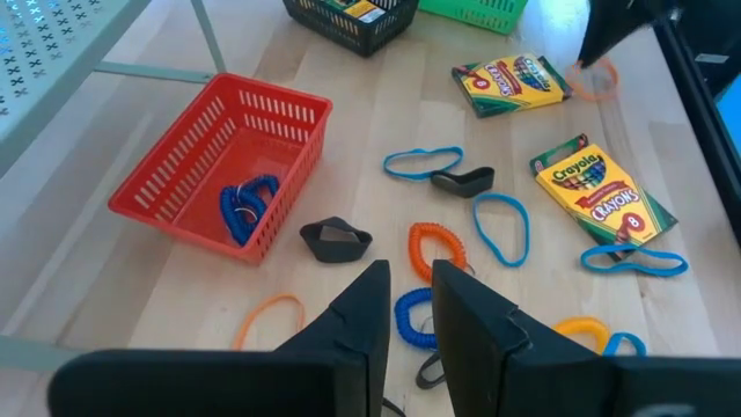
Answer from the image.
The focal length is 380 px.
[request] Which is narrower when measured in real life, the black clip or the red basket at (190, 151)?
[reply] black clip
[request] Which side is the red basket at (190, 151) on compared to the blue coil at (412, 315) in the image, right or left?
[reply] left
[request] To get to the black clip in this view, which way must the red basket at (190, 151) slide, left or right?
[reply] right
